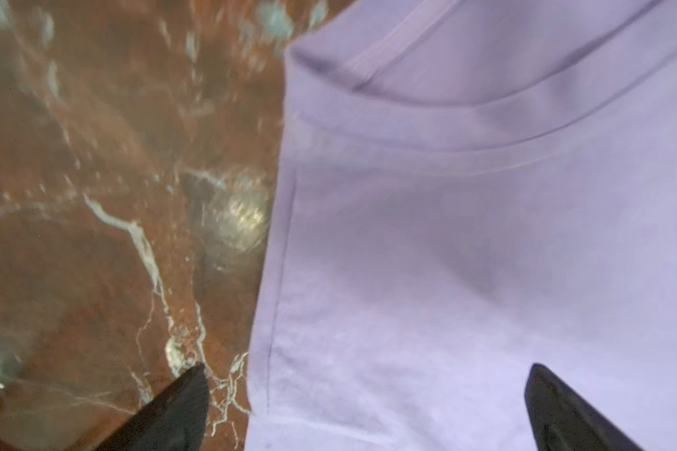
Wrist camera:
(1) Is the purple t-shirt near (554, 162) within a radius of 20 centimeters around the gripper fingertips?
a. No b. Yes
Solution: b. Yes
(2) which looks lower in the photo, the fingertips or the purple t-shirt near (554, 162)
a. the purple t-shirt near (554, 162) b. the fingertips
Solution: b. the fingertips
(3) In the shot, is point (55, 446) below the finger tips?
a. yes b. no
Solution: a. yes
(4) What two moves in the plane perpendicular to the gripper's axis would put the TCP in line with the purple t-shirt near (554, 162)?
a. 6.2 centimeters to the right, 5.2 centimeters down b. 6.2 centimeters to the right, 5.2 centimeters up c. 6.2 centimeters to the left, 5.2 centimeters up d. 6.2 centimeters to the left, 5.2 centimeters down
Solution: b. 6.2 centimeters to the right, 5.2 centimeters up
